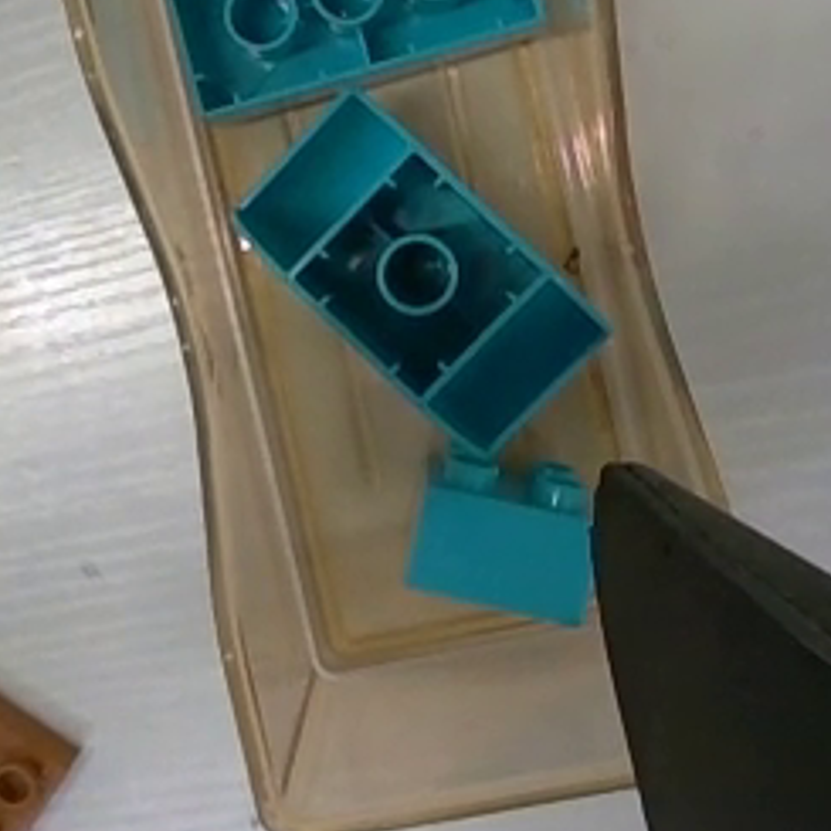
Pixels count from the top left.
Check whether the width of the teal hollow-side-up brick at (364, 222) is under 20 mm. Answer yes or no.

no

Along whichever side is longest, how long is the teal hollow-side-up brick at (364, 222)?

around 62 mm

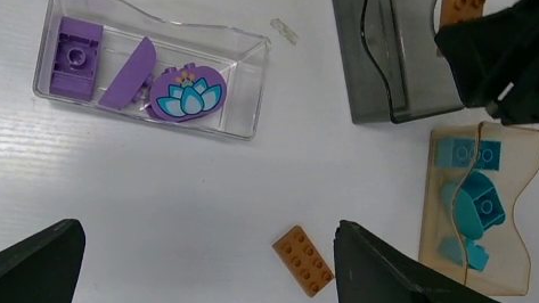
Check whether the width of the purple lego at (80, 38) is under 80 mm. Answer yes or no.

yes

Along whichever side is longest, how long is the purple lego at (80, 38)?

around 61 mm

